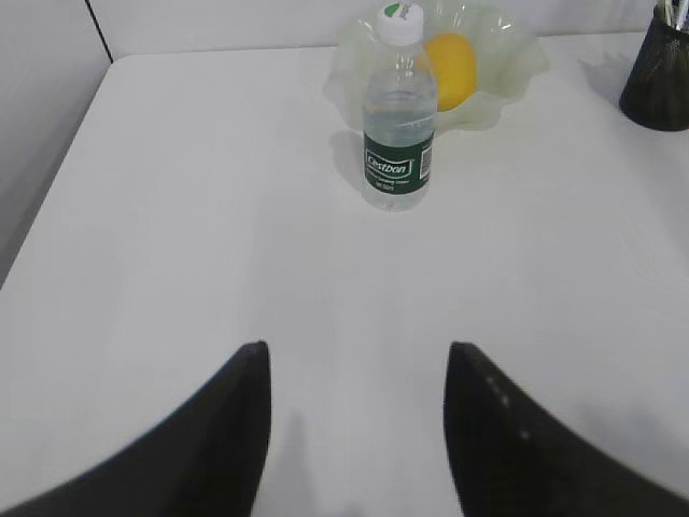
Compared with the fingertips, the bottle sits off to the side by 0.038 metres to the right.
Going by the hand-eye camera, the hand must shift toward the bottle up.
